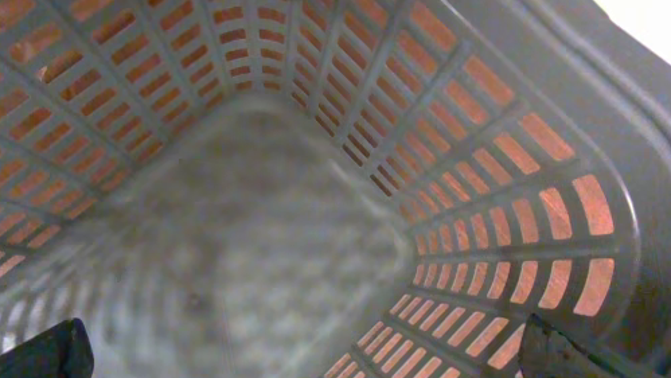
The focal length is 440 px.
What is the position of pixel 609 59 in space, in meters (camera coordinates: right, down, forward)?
(0.094, -0.044, 0.154)

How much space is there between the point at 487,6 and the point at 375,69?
0.094m

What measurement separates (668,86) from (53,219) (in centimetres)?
38.1

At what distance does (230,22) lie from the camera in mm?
291

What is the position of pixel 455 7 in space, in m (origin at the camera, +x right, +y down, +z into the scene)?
(0.048, -0.074, 0.179)

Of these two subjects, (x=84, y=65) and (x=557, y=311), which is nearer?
(x=557, y=311)

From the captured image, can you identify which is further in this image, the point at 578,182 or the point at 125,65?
the point at 125,65

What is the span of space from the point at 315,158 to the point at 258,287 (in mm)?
123

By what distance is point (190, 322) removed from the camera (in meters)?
0.357

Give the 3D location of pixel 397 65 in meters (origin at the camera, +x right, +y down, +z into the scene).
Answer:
(0.033, -0.067, 0.237)

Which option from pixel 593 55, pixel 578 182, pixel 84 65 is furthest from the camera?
pixel 84 65

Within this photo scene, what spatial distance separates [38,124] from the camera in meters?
0.241

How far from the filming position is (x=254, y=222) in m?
0.378

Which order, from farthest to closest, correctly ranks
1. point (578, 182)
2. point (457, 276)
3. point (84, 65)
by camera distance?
point (457, 276) → point (84, 65) → point (578, 182)

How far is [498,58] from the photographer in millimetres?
181

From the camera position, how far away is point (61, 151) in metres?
0.276

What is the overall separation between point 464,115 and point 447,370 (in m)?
0.129

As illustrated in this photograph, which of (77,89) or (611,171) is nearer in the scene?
(611,171)

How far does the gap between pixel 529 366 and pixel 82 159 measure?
307 mm

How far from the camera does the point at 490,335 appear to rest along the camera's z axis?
220mm

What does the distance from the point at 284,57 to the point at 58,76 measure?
0.159 metres

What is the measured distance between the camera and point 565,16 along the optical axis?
156mm

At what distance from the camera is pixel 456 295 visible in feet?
0.927
